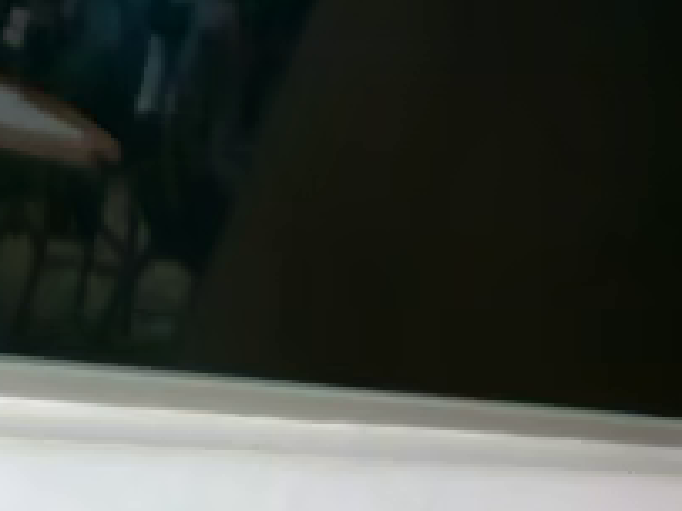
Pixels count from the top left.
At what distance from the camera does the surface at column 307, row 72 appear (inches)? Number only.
26.1
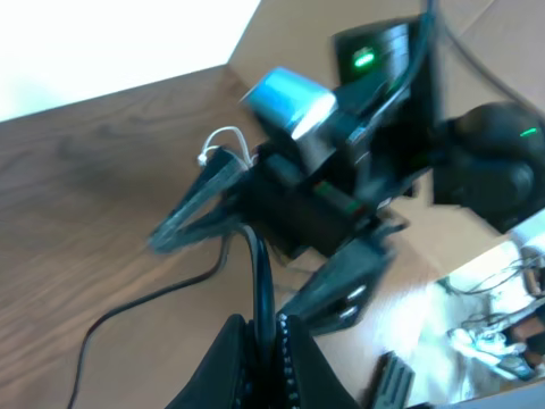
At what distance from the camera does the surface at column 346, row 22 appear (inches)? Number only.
32.3
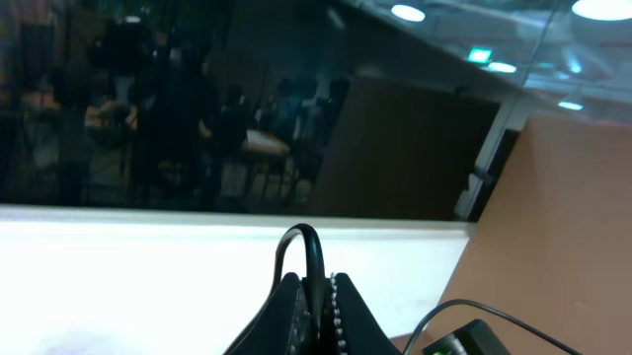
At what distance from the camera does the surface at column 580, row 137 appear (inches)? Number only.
30.4
